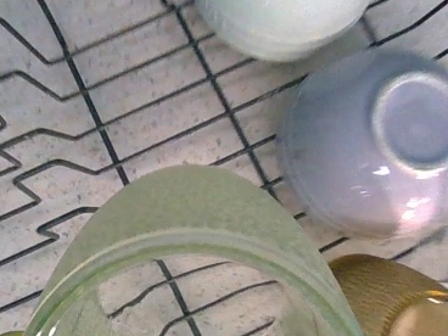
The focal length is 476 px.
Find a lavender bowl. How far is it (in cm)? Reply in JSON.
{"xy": [381, 140], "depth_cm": 22.9}
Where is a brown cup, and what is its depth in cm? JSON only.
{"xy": [405, 310], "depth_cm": 20.8}
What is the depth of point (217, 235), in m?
0.077
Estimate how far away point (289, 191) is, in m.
0.312
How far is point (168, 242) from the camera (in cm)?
7.6
